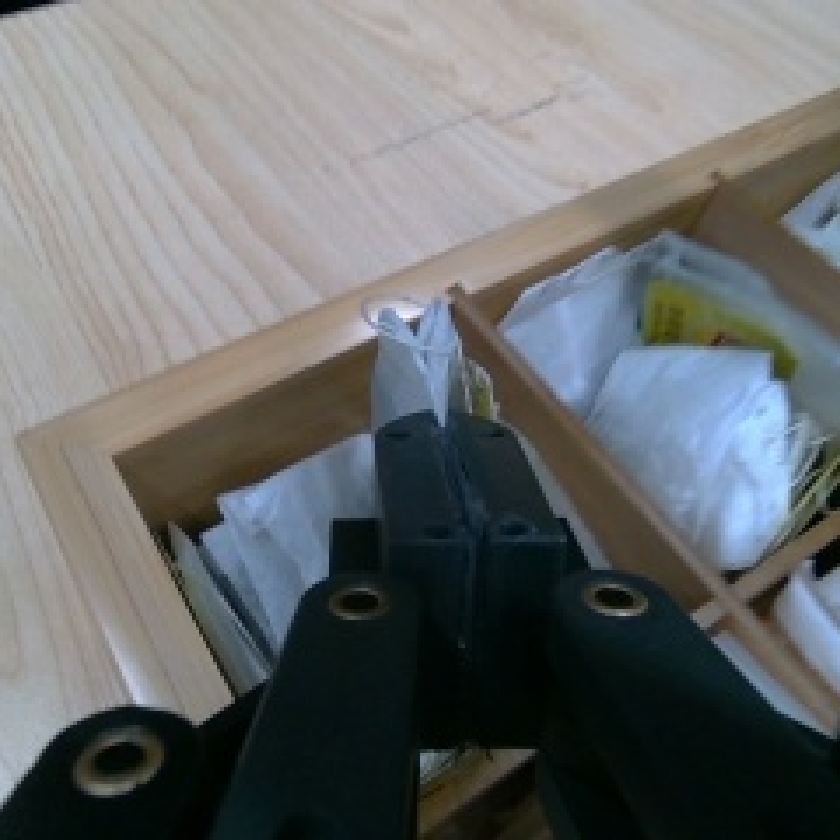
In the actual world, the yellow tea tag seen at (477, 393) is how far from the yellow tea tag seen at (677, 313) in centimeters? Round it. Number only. 5
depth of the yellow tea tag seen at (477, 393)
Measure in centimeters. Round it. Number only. 14
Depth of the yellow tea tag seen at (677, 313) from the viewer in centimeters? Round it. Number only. 16
